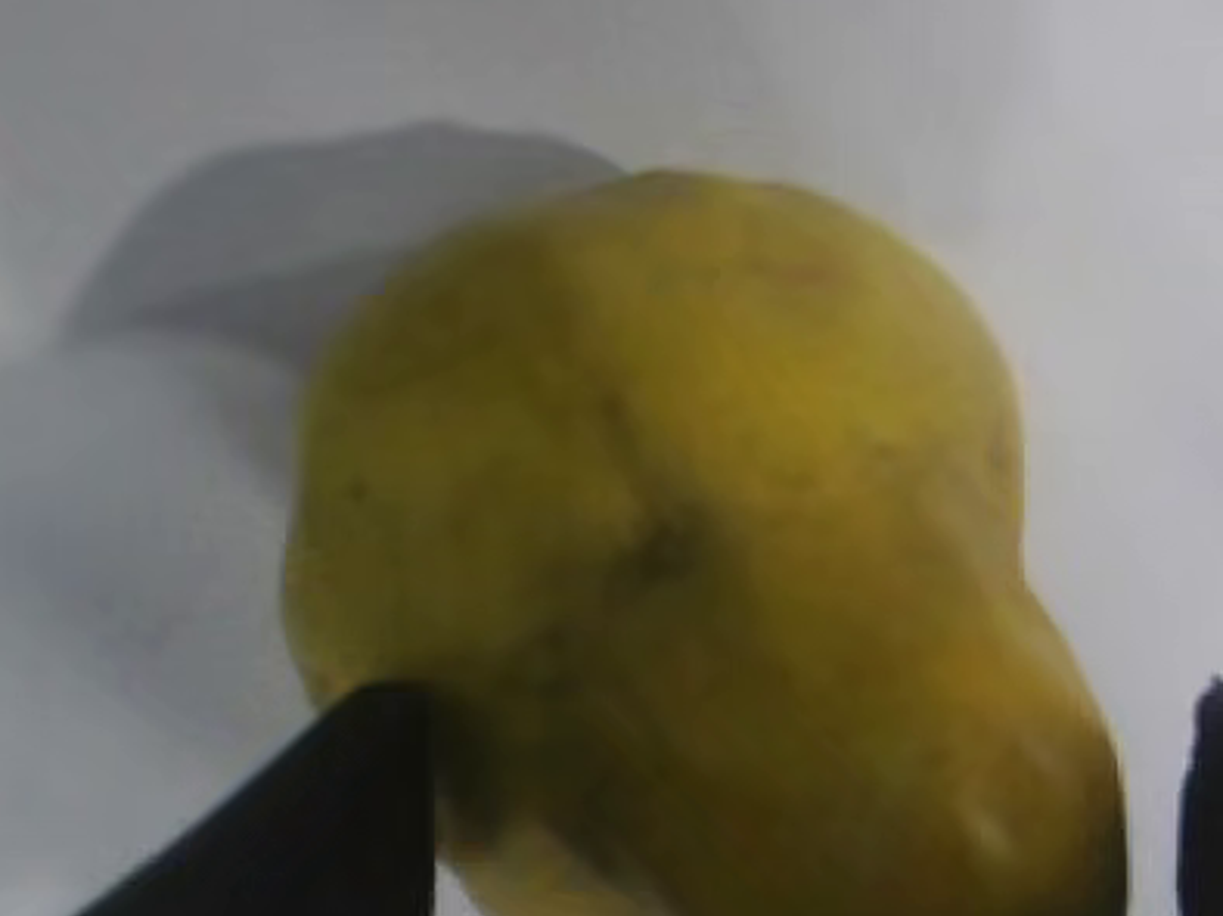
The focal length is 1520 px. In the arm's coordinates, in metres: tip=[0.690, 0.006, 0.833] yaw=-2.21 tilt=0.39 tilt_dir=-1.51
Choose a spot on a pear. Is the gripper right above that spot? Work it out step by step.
Pear: at (706, 616)
Going straight down, the gripper lands at: (813, 794)
Gap right in the image ~ -0.013 m
Gap up in the image ~ 0.019 m
Image right, in the arm's axes = (cos(yaw), sin(yaw)) = (cos(-2.21), sin(-2.21)) = (-0.597, -0.803)
Image up, in the arm's axes = (-sin(yaw), cos(yaw)) = (0.803, -0.597)
Move = gap right * image right + gap up * image up = -0.013 * (-0.597, -0.803) + 0.019 * (0.803, -0.597) = (0.023, -0.001) m
New position = tip + move = (0.690, 0.006) + (0.023, -0.001) = (0.713, 0.005) m
Length of the move = sqrt(0.023**2 + (-0.001)**2) = 0.023 m
Lined up (within 0.02 m)? 0.023 >= 0.02, so no
